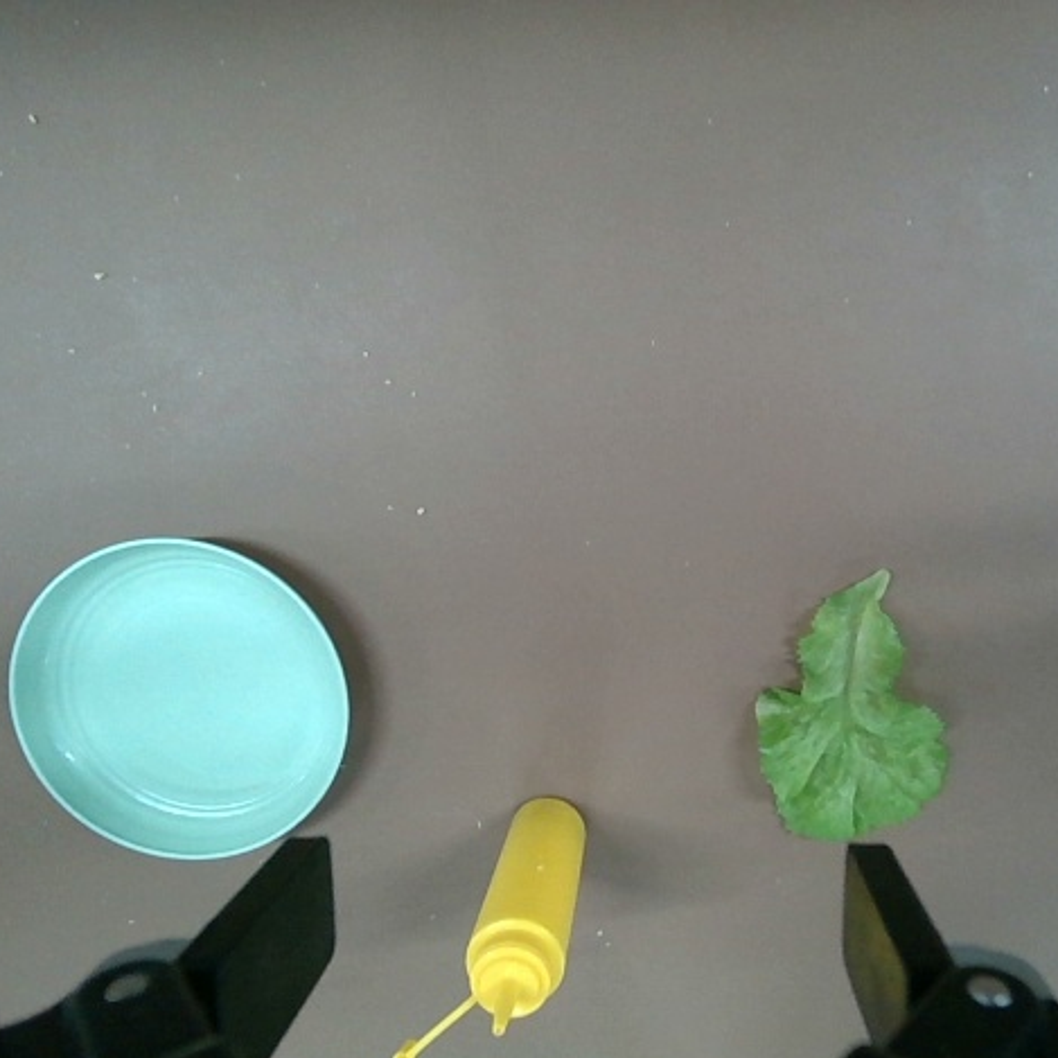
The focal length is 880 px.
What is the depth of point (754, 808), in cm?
55.3
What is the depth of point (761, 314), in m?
0.500
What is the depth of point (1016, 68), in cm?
47.9
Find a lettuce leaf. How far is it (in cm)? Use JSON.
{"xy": [853, 756], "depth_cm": 53.6}
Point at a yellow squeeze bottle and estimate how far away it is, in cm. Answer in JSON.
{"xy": [517, 953], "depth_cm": 40.6}
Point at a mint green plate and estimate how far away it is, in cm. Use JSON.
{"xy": [177, 682], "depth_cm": 52.9}
